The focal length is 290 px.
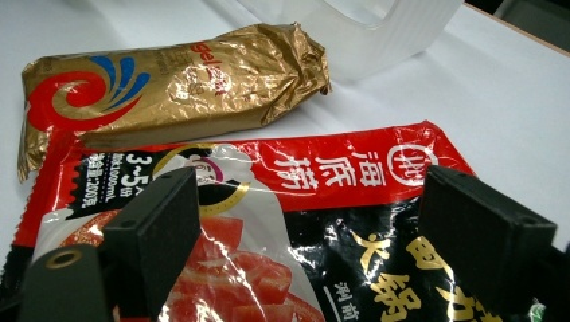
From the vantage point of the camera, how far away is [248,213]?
0.388ft

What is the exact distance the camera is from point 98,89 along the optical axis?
6.06 inches

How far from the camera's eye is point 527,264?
63mm

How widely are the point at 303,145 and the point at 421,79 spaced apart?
6.56 inches

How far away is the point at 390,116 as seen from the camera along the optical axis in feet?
0.717

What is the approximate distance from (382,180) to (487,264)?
0.263ft

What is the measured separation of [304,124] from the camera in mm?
199

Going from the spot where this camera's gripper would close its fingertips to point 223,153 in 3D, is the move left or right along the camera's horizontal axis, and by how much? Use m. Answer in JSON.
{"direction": "left", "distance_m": 0.036}

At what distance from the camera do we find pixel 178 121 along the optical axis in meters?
0.158

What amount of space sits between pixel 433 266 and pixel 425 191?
0.152 ft

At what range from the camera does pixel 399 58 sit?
251 millimetres

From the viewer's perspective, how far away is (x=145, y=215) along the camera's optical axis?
0.064m

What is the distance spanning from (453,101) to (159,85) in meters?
0.226

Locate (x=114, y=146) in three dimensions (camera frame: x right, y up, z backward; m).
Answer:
(-0.087, 0.007, -0.149)

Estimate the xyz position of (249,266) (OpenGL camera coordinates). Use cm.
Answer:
(-1.3, -4.0, -11.0)

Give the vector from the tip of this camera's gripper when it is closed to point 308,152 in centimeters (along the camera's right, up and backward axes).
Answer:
(0.3, 1.1, -3.1)

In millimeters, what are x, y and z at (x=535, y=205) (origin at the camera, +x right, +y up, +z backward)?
(164, -29, -189)

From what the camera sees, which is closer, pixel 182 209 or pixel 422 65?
pixel 182 209

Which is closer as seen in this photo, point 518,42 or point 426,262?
point 426,262

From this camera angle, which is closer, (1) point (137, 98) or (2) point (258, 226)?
(2) point (258, 226)

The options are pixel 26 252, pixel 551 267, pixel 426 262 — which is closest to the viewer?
pixel 551 267

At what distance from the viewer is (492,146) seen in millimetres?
216

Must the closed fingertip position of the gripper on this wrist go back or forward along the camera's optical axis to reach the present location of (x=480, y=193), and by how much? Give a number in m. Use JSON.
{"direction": "back", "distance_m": 0.039}

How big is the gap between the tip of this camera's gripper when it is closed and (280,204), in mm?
20

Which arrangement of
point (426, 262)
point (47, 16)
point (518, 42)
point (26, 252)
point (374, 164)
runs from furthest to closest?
point (518, 42), point (47, 16), point (374, 164), point (426, 262), point (26, 252)

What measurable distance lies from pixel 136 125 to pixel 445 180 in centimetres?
14.0

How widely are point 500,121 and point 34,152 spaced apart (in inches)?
12.22
